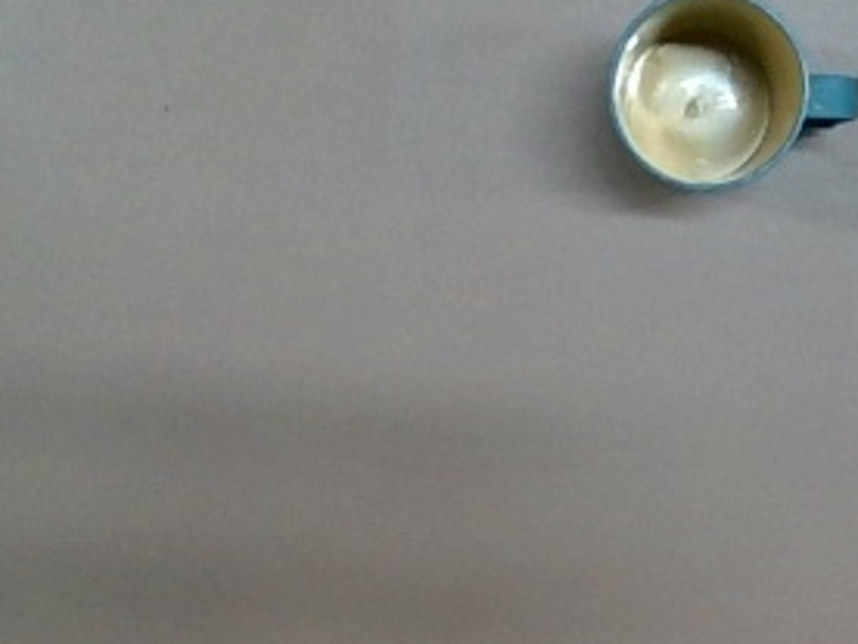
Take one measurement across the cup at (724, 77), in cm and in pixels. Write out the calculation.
Real size ≈ 9.1 cm
Endpoints: (624, 138), (792, 38)
Size in pixels = √((792 − 624)² + (138 − 38)²) = 196 px
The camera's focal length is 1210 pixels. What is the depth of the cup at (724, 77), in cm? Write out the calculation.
Distance = focal length × real size / size in pixels = 1210 × 9.1 / 196 = 56.2 cm
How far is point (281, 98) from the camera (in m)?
0.59
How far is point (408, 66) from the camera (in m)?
0.59
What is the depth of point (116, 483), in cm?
63.9
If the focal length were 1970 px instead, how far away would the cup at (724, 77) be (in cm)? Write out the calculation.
Distance = focal length × real size / size in pixels = 1970 × 9.1 / 196 = 91.5 cm
